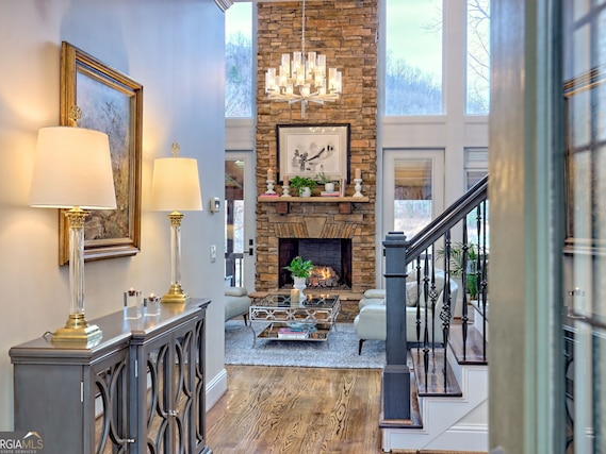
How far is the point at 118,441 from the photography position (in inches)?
76.2

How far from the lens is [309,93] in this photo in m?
5.77

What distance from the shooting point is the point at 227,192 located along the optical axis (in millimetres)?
7657

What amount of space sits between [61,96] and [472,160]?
604 cm

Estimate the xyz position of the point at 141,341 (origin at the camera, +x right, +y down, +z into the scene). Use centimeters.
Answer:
(-61, 44, 204)

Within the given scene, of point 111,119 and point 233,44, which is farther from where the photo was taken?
point 233,44

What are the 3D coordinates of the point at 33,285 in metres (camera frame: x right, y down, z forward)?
(-0.97, 0.21, 1.94)

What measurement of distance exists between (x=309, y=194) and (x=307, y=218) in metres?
0.37

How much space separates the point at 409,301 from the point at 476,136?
3.10 m

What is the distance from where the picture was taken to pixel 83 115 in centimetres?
222

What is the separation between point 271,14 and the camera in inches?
288

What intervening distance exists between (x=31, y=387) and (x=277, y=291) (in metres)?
5.46

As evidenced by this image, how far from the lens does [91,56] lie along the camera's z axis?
2.24 m

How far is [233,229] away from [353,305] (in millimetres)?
2035

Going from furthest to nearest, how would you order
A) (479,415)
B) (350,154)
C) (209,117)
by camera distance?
(350,154)
(209,117)
(479,415)

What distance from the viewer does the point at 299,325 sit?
18.2 feet

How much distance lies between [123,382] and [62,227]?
636 millimetres

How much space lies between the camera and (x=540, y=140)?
583mm

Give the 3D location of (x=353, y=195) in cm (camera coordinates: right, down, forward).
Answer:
(67, -43, 713)

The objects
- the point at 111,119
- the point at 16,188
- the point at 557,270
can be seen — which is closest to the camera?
the point at 557,270

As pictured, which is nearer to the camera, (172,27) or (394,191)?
(172,27)

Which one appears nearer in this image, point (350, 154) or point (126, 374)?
point (126, 374)

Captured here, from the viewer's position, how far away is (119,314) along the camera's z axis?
7.87 feet
